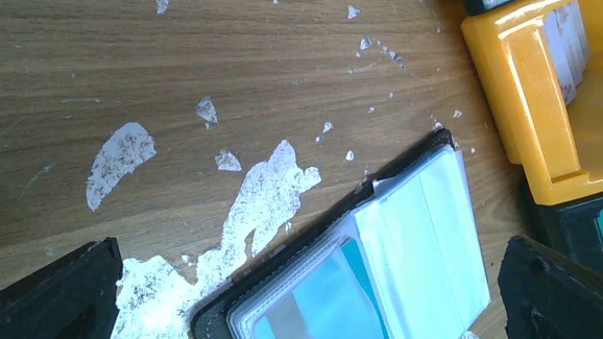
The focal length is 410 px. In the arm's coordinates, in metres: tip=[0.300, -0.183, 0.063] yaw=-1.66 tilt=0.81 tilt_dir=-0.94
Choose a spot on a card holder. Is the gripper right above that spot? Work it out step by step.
Card holder: pixel (278, 312)
Where the gripper would land: (207, 227)
Gap right in the image ≈ 0.020 m
Gap up in the image ≈ -0.030 m
Image right, in the arm's axes = (cos(yaw), sin(yaw)) = (cos(-1.66), sin(-1.66)) = (-0.089, -0.996)
Image up, in the arm's axes = (-sin(yaw), cos(yaw)) = (0.996, -0.089)
Move = gap right × image right + gap up × image up = 0.020 × (-0.089, -0.996) + (-0.030) × (0.996, -0.089) = (-0.032, -0.017) m
Goal = tip + move = (0.300, -0.183) + (-0.032, -0.017) = (0.268, -0.200) m
Distance to move = √((-0.032)² + (-0.017)²) = 0.036 m
Lined up (within 0.02 m)? 0.036 ≥ 0.02, so no
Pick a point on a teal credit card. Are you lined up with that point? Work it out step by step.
Teal credit card: pixel (329, 321)
Where the gripper would land: (207, 227)
Gap right in the image ≈ 0.044 m
Gap up in the image ≈ -0.039 m
Image right, in the arm's axes = (cos(yaw), sin(yaw)) = (cos(-1.66), sin(-1.66)) = (-0.089, -0.996)
Image up, in the arm's axes = (-sin(yaw), cos(yaw)) = (0.996, -0.089)
Move = gap right × image right + gap up × image up = 0.044 × (-0.089, -0.996) + (-0.039) × (0.996, -0.089) = (-0.043, -0.040) m
Goal = tip + move = (0.300, -0.183) + (-0.043, -0.040) = (0.257, -0.223) m
Distance to move = √((-0.043)² + (-0.040)²) = 0.059 m
Lined up (within 0.02 m)? 0.059 ≥ 0.02, so no
